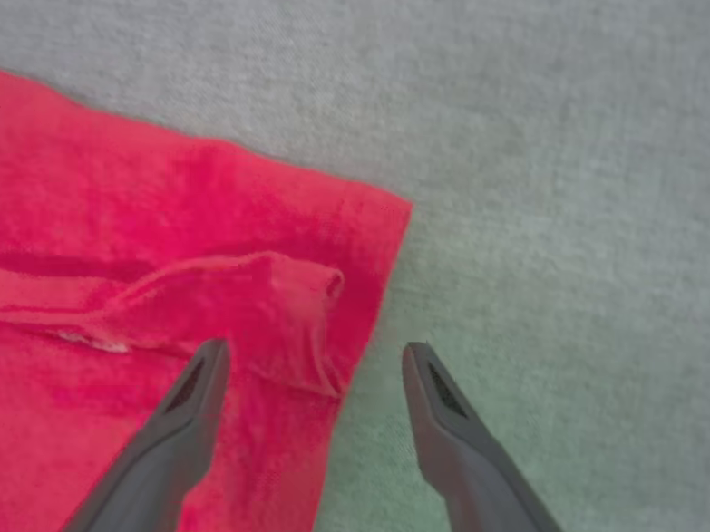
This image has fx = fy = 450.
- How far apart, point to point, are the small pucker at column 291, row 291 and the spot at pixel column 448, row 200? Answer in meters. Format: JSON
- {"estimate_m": 0.052}
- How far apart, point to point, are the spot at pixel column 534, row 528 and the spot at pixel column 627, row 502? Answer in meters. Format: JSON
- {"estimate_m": 0.081}
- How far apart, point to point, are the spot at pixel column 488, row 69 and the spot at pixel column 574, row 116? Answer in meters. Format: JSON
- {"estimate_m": 0.028}
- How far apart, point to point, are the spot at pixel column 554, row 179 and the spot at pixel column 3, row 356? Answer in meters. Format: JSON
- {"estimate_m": 0.169}
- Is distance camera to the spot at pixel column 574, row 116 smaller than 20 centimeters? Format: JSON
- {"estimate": true}
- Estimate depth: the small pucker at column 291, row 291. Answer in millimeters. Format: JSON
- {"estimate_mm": 115}
